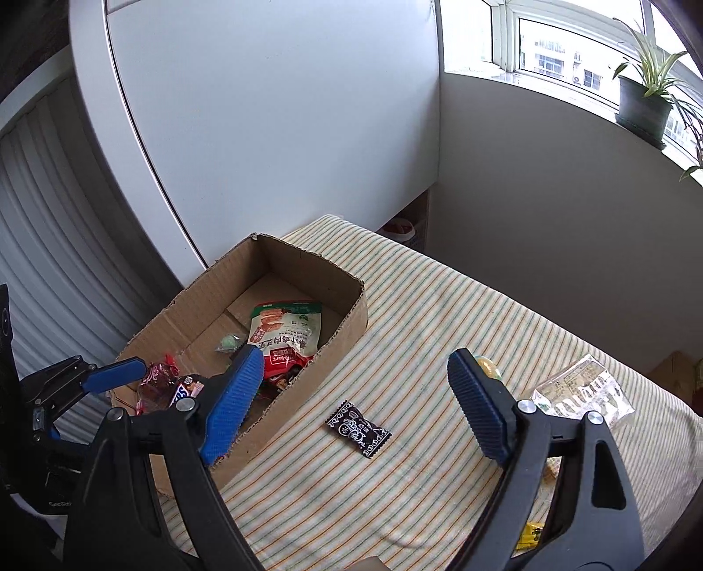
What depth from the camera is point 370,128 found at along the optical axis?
420mm

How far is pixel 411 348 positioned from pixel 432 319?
41mm

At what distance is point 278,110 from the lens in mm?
283

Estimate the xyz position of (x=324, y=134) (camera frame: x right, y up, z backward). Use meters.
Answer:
(-0.042, 0.211, -0.358)

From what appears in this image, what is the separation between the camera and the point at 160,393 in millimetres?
203

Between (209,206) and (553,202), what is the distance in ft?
2.229

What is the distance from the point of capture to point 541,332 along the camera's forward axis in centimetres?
23.8

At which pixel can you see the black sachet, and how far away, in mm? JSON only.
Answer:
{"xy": [358, 428], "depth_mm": 198}

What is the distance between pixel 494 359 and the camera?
22.9 cm

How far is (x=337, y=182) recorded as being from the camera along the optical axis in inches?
16.86

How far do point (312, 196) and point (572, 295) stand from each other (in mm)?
718

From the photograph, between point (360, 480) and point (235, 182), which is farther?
point (235, 182)

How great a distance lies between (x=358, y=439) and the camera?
7.60 inches

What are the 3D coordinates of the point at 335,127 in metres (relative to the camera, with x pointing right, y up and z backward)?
(-0.028, 0.227, -0.364)

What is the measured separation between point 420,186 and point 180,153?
0.563 m

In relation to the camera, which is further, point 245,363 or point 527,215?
point 527,215

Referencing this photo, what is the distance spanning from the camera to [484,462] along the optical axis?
16.8 cm

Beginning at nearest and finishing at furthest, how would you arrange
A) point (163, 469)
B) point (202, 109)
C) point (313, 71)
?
point (163, 469) → point (202, 109) → point (313, 71)
